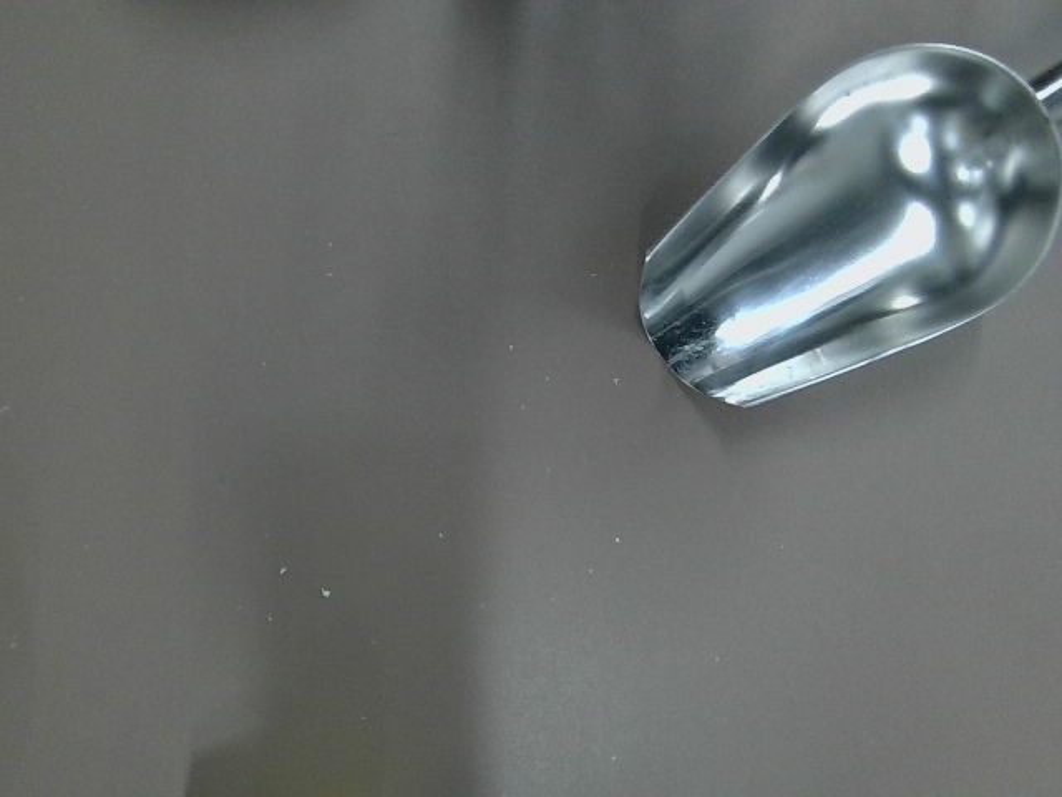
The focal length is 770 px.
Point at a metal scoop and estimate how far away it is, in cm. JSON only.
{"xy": [863, 224], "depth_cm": 28.1}
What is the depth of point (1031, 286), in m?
0.307
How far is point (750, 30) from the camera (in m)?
0.306
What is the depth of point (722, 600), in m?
0.308
